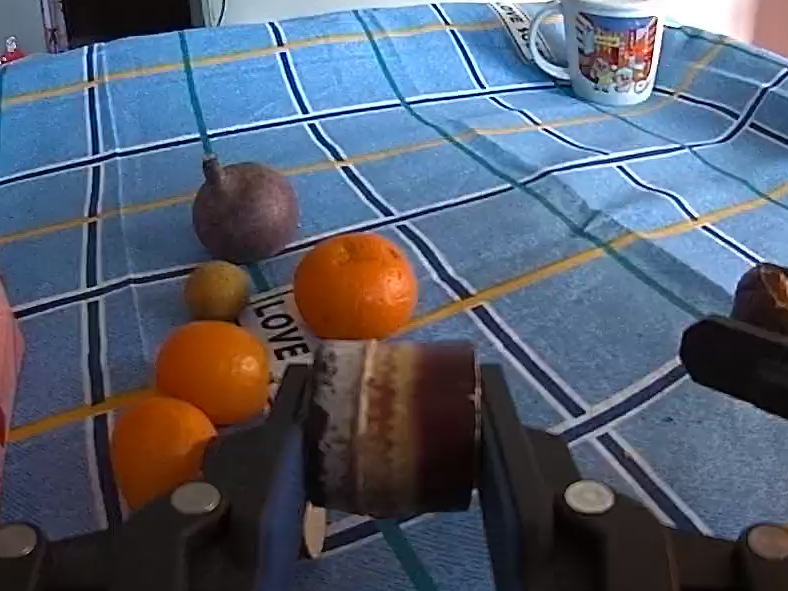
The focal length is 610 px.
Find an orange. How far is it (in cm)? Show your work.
Pixel: (356, 287)
Edge pixels: (292, 286), (417, 286)
Size in pixels = 417 - 292 = 125 px
Real size ~ 4.7 cm
Distance from the camera = focal length * real size / size in pixels = 610 * 4.7 / 125 = 22.9 cm
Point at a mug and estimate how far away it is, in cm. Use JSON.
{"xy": [606, 40], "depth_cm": 45.6}
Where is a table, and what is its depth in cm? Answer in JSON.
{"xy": [711, 185], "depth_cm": 35.6}
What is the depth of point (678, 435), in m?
0.19
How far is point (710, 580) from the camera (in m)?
0.06
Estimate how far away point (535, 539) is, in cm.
7.3
